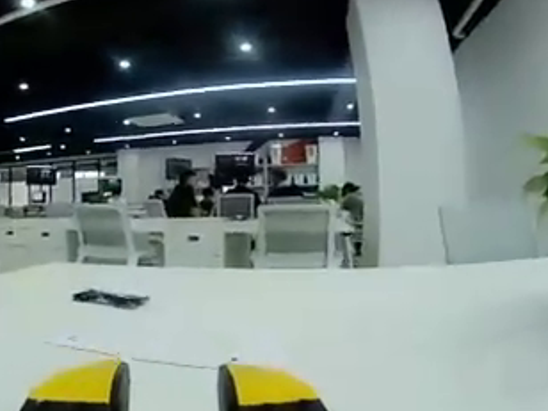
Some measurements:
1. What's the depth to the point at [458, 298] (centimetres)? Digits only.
76.2
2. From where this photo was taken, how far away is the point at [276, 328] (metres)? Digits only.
0.609
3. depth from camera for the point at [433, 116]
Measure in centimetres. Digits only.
254.2
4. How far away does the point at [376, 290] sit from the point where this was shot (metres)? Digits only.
0.852
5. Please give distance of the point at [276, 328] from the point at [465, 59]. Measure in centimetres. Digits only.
365.9
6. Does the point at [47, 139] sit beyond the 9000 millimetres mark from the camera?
No
